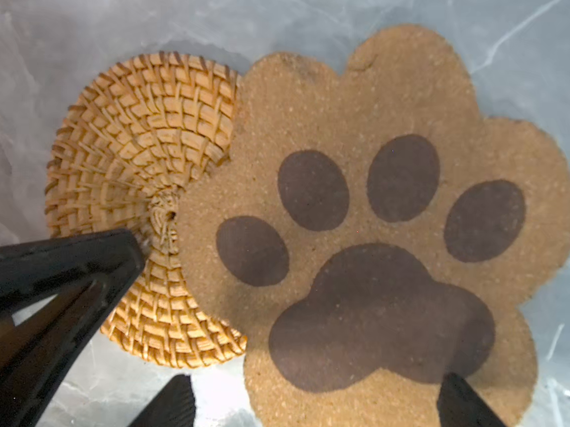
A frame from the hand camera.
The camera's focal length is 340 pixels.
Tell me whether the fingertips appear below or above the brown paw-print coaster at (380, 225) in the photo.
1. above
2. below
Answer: 2.
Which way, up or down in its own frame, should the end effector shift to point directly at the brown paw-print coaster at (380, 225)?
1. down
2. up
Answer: 2.
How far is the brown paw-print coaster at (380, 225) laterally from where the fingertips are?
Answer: 2.0 cm to the right
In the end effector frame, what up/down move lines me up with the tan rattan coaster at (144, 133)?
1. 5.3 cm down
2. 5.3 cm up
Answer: 2.
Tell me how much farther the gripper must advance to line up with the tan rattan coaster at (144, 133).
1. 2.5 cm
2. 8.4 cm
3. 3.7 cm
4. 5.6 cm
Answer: 4.
